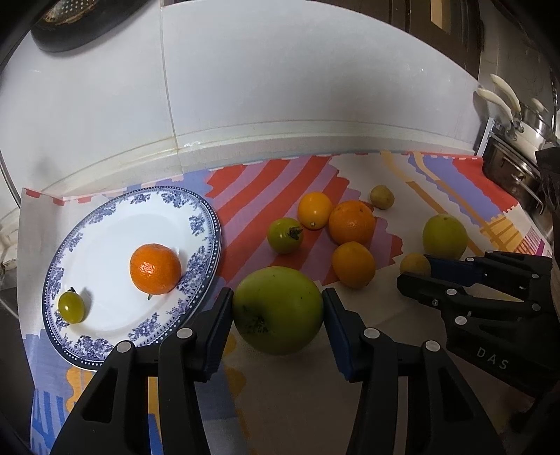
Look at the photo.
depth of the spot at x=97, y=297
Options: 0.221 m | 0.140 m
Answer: 0.140 m
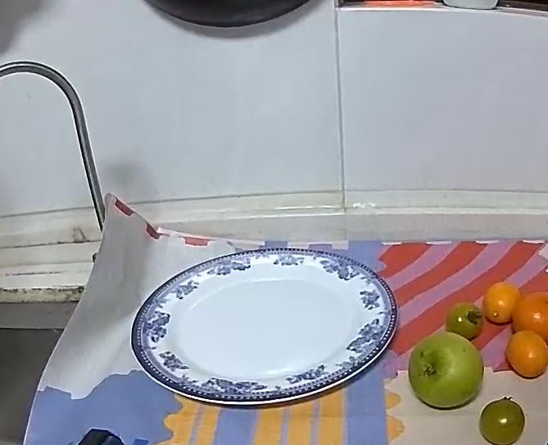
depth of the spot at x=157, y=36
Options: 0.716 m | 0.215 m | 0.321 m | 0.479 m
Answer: 0.479 m
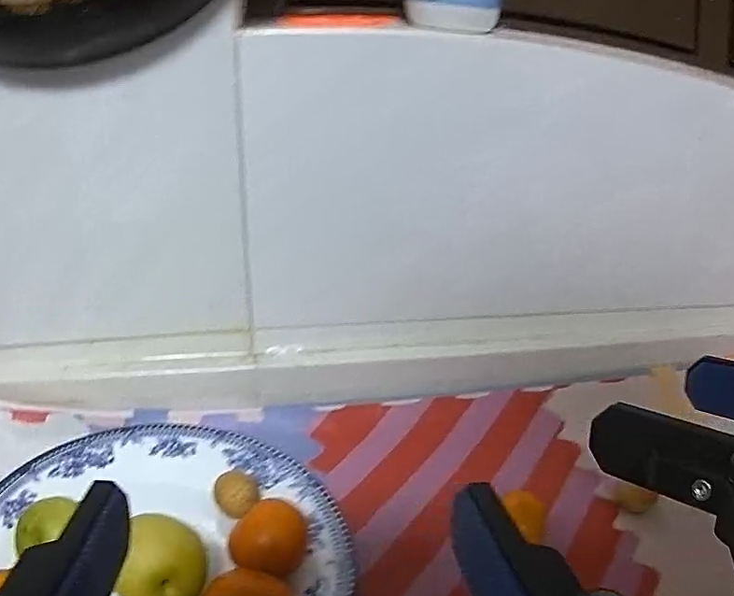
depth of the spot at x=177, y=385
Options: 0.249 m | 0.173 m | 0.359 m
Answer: 0.359 m
